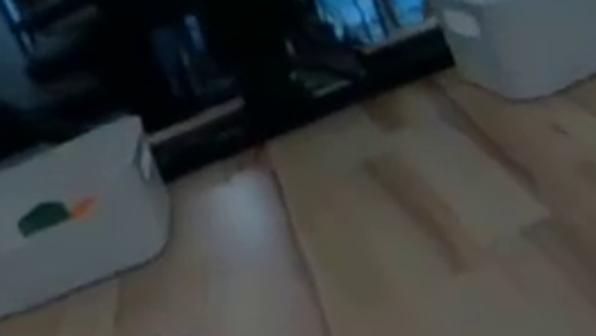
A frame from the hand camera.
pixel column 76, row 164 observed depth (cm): 65.1
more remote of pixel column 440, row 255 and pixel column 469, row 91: pixel column 469, row 91
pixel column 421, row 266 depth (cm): 42.7
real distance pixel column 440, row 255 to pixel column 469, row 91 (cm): 24.5
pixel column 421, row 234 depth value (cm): 45.9
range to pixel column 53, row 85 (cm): 107.4
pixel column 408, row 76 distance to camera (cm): 72.3
